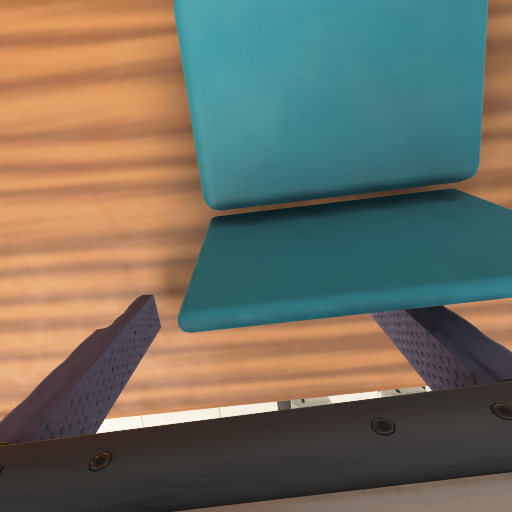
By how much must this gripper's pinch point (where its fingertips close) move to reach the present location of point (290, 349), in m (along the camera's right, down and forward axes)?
(0.025, 0.042, 0.029)

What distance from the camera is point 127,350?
0.159 m

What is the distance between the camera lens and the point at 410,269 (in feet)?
0.342

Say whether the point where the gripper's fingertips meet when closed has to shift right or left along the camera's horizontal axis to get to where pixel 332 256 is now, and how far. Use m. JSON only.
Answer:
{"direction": "right", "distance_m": 0.028}

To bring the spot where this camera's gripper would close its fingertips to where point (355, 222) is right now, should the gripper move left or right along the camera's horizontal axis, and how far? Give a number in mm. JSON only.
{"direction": "right", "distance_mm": 46}

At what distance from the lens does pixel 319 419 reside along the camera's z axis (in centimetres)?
6.9

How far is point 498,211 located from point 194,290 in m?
0.135

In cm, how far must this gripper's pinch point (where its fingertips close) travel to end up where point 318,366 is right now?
7.9

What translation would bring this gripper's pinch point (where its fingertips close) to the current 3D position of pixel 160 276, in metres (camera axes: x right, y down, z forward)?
(-0.066, -0.012, 0.015)

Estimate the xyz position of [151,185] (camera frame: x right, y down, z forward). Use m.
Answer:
(-0.067, -0.045, 0.206)

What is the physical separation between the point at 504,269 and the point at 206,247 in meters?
0.107

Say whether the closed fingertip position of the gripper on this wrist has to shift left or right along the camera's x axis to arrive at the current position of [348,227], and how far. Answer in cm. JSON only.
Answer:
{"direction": "right", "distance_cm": 4.1}

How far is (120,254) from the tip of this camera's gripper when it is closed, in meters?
0.096

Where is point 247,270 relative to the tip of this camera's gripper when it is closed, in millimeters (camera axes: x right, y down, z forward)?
(-3, -21, -90)

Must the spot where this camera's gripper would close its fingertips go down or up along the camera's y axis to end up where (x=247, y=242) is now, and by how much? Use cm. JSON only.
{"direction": "up", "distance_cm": 3.2}

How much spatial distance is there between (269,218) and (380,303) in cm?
8.7

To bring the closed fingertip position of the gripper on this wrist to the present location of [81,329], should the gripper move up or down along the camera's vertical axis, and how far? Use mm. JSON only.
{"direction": "down", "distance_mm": 27}

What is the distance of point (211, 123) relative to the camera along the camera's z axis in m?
0.150

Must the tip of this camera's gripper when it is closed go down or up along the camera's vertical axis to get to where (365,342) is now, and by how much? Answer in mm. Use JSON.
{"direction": "down", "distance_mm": 37}

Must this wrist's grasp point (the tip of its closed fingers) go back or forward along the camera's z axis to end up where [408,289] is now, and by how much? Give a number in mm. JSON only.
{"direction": "back", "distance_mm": 112}
